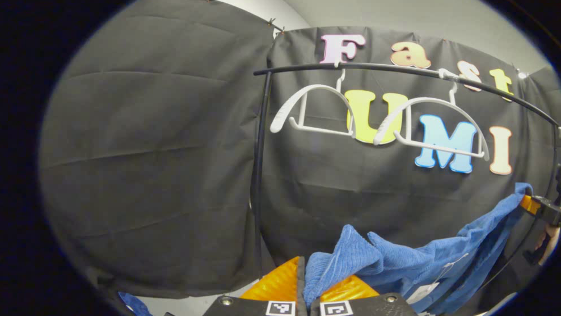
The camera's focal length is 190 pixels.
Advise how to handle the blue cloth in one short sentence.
Grip it firmly by an edge and move it slowly so that it doesn't slip or snag.
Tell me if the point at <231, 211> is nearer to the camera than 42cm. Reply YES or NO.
NO
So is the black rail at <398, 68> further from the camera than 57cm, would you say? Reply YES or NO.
NO
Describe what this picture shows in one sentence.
A wide-angle gripper camera view shows a blue cloth being held below a black rail with two white hangers, in front of a dark backdrop decorated with colourful letters reading "Fast UMI".
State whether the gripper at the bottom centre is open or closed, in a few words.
Nearly closed, on blue cloth.
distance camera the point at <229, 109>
around 91.2cm
